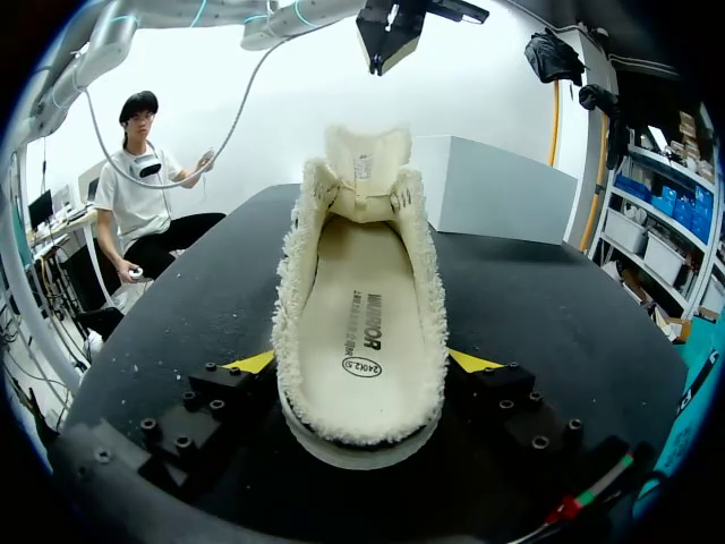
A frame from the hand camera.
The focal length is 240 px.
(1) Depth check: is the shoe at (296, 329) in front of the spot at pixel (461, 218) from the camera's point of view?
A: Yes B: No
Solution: A: Yes
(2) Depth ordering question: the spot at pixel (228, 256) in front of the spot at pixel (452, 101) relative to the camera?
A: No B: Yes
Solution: B: Yes
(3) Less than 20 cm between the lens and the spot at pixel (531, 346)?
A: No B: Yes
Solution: B: Yes
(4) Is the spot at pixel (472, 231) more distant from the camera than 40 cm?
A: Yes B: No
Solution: B: No
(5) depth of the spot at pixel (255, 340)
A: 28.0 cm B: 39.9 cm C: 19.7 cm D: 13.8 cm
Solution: D: 13.8 cm
